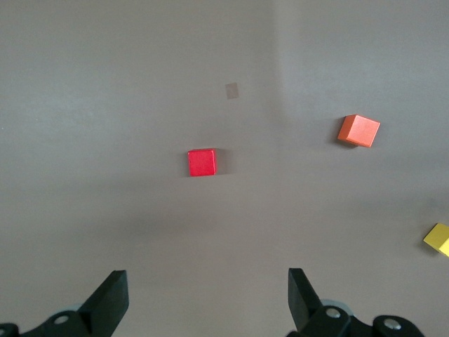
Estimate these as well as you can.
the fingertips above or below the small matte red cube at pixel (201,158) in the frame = below
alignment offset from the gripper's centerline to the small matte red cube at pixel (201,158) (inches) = left by 2; up by 2
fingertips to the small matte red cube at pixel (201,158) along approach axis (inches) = 14
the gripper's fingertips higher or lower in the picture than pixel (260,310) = higher
